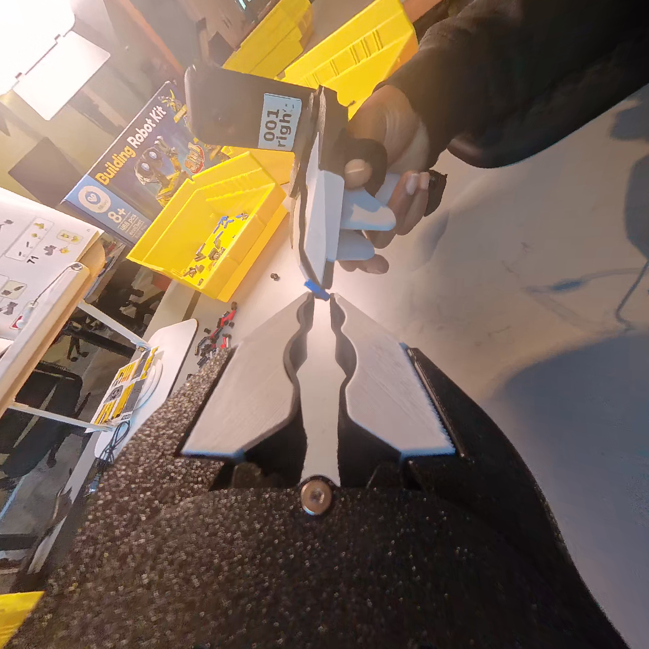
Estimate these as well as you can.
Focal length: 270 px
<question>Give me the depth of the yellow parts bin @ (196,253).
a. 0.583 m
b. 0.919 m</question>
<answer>a</answer>
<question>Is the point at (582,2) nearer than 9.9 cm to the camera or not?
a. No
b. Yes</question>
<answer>a</answer>
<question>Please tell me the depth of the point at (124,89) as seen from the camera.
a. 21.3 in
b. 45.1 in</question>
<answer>a</answer>
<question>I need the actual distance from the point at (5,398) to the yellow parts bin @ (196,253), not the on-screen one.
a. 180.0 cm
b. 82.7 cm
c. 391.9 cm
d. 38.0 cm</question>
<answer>d</answer>
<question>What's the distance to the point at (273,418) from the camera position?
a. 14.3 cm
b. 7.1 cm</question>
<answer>b</answer>
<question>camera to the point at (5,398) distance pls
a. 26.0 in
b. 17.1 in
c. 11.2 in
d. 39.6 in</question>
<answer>c</answer>
